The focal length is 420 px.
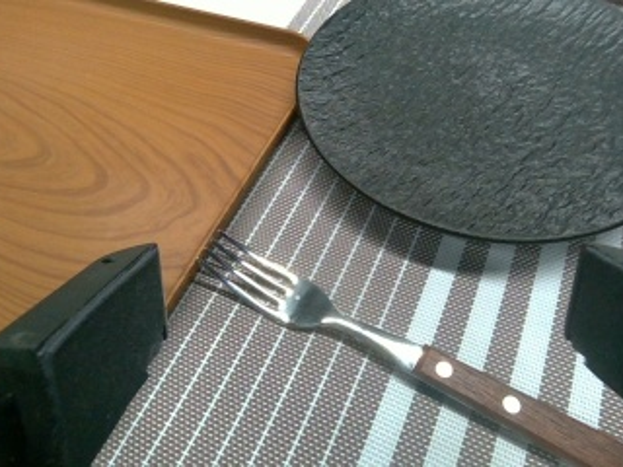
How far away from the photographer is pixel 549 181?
202 millimetres

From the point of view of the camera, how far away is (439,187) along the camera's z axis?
203mm

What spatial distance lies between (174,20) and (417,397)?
298 millimetres

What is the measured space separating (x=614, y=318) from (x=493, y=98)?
0.187m

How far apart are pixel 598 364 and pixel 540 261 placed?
124 mm

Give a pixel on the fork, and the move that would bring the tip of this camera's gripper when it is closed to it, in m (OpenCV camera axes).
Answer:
[417, 360], offset (0.032, 0.046, 0.061)

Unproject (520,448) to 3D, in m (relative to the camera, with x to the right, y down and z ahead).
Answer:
(0.081, 0.083, 0.160)

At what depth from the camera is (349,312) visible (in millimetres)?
192

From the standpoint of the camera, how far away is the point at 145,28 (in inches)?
12.22

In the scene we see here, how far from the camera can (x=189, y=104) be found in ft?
0.872

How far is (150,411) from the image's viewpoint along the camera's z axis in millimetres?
178

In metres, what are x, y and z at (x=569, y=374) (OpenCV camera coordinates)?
(0.107, 0.059, 0.171)

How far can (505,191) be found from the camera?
0.199 metres

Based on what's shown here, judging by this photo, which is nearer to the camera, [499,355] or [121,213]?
[499,355]

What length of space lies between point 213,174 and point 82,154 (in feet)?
0.269

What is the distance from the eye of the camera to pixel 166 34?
1.002 ft

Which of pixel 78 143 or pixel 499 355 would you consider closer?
pixel 499 355
